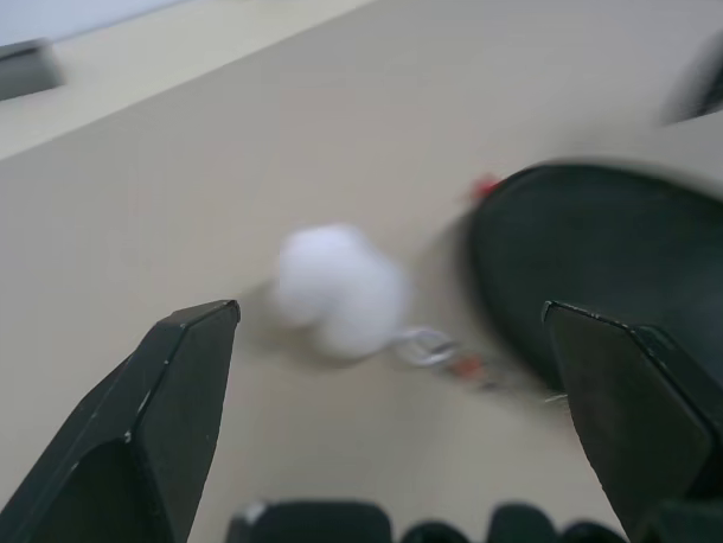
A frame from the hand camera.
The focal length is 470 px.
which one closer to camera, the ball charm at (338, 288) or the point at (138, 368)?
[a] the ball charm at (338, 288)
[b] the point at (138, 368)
[b]
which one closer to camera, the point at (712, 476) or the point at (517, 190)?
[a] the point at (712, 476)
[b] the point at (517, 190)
[a]
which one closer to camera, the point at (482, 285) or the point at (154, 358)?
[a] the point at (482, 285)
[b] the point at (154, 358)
[b]
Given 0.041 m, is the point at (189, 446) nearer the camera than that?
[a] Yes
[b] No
[b]
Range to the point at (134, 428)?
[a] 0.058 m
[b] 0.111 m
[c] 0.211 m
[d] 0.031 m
[a]
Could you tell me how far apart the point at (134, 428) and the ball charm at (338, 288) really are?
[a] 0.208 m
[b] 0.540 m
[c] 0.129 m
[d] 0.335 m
[c]
